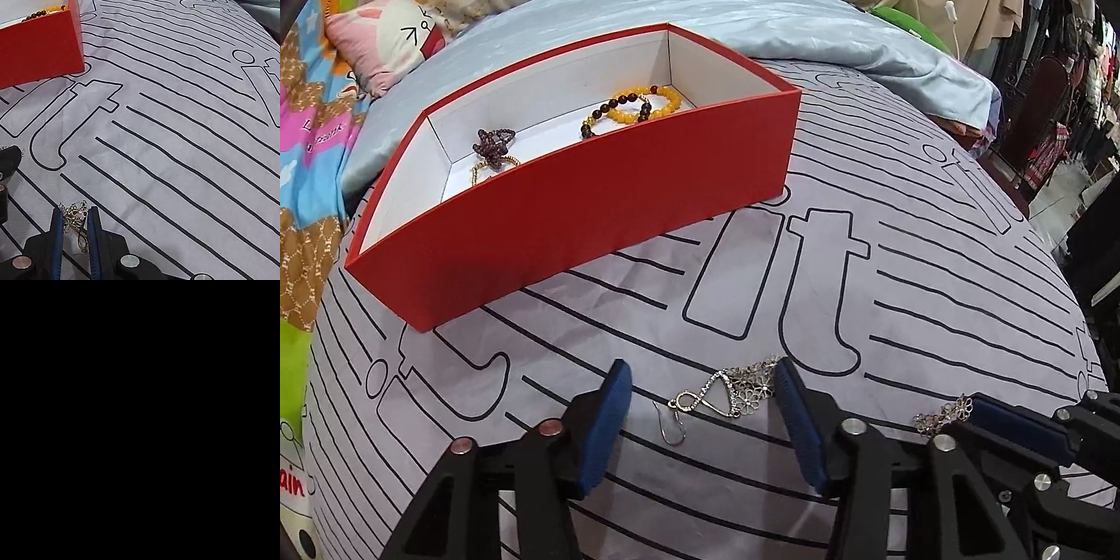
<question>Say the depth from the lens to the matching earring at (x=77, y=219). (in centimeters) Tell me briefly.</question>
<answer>Around 12.1 cm.</answer>
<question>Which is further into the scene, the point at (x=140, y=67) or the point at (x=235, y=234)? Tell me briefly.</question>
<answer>The point at (x=140, y=67) is the more distant one.</answer>
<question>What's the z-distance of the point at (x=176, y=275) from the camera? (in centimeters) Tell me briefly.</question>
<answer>I'd estimate 12.3 cm.</answer>
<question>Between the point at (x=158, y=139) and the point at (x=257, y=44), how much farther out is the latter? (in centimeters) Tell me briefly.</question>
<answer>8.4 cm.</answer>
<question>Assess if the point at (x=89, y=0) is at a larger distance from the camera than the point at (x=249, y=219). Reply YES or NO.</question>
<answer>YES</answer>
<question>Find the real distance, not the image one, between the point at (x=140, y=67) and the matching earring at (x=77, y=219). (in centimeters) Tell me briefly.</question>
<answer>Just about 15.4 cm.</answer>
